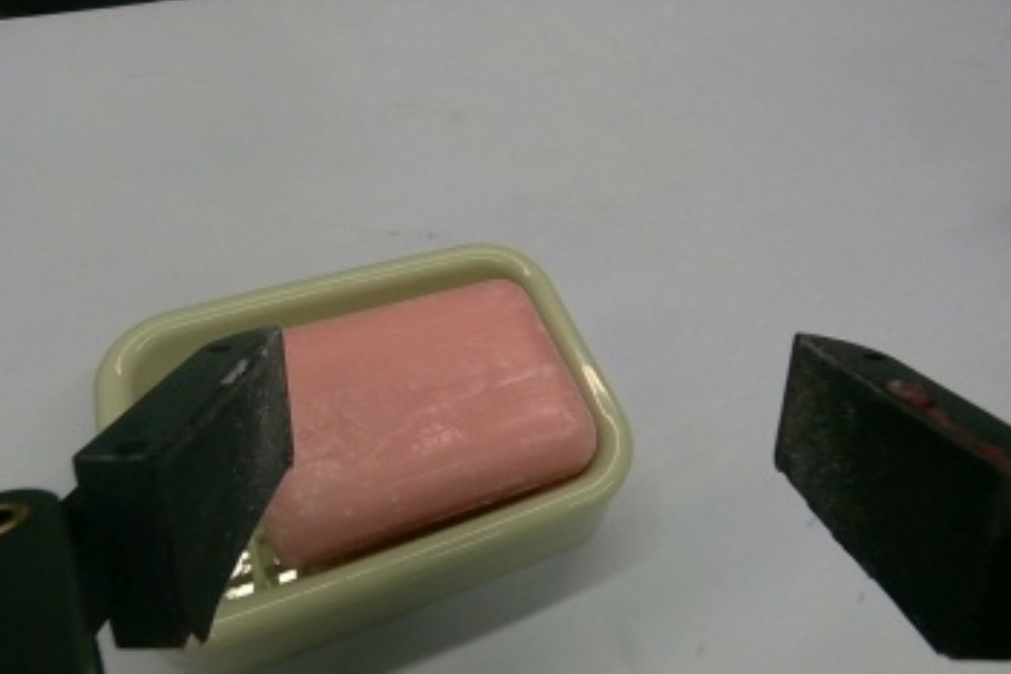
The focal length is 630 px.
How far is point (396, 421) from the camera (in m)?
0.138
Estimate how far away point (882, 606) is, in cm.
17.2
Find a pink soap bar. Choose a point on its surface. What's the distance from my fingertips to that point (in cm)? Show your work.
Where the fingertips would meet: at (525, 370), depth ≈ 11.4 cm
Pink soap bar: at (445, 421), depth ≈ 14.0 cm
Forward = object depth - fingertip depth = 14.0 - 11.4 = 2.6 cm
Right of the fingertips ≈ -1.6 cm
Down from the fingertips ≈ 1.3 cm
Total distance = √(forward² + right² + down²) = √(2.6² + (-1.6)² + 1.3²) = 3.3 cm
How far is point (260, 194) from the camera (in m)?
0.232
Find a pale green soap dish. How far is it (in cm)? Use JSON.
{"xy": [286, 609], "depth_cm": 12.7}
